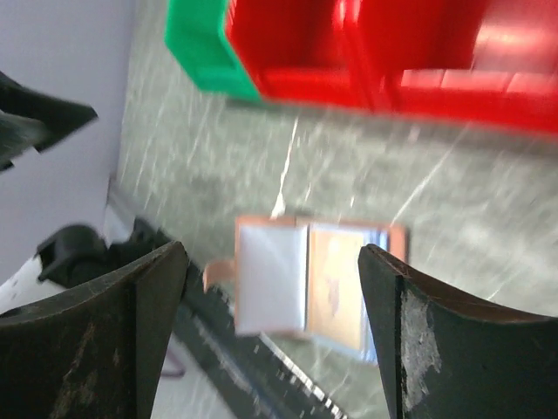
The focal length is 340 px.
| pixel column 520, row 31 distance to camera | 18.5 centimeters |
| range pixel column 100, row 231 to pixel column 450, row 323 | 82.6 centimeters |
| pixel column 341, row 220 vs pixel column 288, row 210 farther | pixel column 288, row 210 |
| farther of pixel column 100, row 231 and pixel column 275, row 28 | pixel column 100, row 231 |
